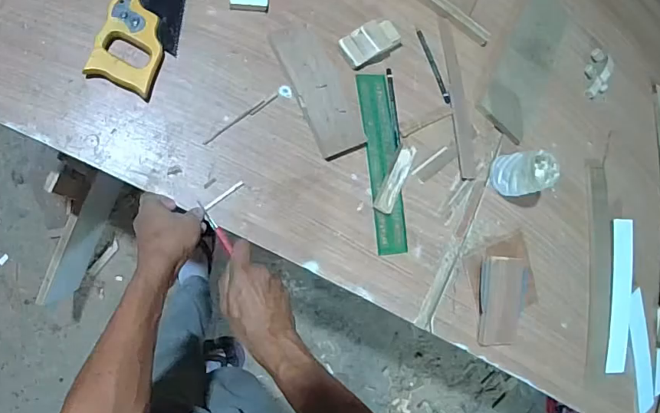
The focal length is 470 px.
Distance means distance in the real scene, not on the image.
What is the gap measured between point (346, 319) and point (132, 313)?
3.509 ft

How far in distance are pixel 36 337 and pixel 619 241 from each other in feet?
4.880

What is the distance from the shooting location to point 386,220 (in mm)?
651

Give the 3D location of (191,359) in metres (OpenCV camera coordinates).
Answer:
(-0.267, 0.297, 0.858)

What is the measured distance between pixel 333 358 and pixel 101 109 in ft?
3.494

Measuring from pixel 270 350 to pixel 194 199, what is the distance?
0.704 feet

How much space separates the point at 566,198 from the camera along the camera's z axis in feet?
2.512

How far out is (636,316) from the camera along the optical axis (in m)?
0.793

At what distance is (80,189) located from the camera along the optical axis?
0.883 metres

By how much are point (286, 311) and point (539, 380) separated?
48.6 centimetres

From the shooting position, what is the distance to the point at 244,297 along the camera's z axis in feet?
1.721

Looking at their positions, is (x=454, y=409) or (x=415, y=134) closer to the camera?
(x=415, y=134)

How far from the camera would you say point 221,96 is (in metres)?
0.603

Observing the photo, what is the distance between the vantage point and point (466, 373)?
1.520m

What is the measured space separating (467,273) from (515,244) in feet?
0.340

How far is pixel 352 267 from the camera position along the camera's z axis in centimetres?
63.1

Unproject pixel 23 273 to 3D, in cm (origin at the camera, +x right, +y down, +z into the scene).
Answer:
(-88.4, 17.4, 115.3)

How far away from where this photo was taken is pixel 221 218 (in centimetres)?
58.8

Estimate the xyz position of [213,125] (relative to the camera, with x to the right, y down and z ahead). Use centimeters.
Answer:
(-14.7, -10.8, 59.6)
